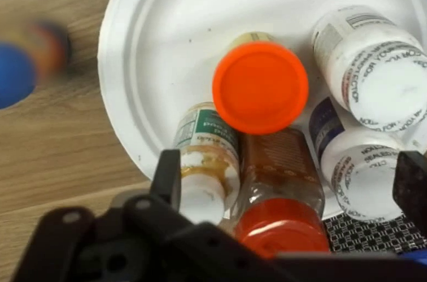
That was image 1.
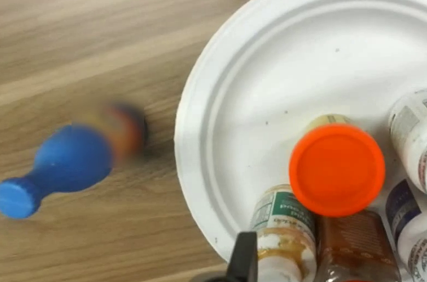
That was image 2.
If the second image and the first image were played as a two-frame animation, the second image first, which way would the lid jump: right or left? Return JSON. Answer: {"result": "left"}
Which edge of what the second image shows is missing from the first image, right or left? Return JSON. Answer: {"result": "left"}
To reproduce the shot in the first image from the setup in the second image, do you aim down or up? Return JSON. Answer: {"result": "down"}
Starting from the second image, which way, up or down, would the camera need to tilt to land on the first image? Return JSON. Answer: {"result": "down"}
